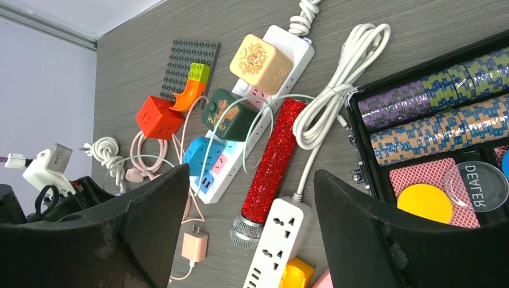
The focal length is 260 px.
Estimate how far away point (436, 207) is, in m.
0.269
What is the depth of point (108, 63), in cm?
70.7
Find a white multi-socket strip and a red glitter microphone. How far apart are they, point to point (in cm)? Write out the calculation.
White multi-socket strip: at (287, 222), depth: about 35.5 cm
Red glitter microphone: at (248, 223), depth: about 37.3 cm
Difference in the image plane: about 5.4 cm
Depth difference = 37.3 - 35.5 = 1.8 cm
Straight-line distance = sqrt(difference in the image plane^2 + depth difference^2) = sqrt(5.4^2 + 1.8^2) = 5.7 cm
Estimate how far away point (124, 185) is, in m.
0.603
